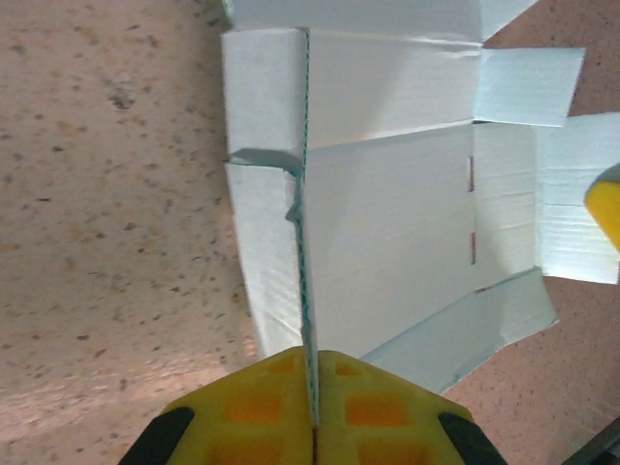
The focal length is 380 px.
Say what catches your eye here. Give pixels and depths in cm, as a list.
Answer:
- flat panel (387, 232): 18.2 cm

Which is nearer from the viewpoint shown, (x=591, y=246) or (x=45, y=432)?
(x=45, y=432)

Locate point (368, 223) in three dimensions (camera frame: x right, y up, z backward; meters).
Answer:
(0.027, 0.004, -0.175)

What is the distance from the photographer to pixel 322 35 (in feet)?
0.474

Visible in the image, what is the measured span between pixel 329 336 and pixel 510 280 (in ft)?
0.452

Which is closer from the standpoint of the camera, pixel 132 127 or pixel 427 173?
pixel 132 127

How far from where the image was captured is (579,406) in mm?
361

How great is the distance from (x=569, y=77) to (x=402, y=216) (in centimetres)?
10.1

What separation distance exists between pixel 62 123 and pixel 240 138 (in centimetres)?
5.1

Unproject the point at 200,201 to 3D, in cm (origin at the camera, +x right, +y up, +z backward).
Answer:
(-3.9, 1.1, -13.2)

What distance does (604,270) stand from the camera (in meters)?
0.216

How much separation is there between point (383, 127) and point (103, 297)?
131 millimetres

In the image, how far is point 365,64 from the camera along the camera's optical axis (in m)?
0.159

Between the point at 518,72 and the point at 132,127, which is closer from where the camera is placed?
the point at 132,127

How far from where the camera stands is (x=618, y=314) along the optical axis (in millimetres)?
387

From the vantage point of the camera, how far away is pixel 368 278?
179 mm

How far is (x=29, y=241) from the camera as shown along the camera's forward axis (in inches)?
4.21

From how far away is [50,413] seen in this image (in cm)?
11.5
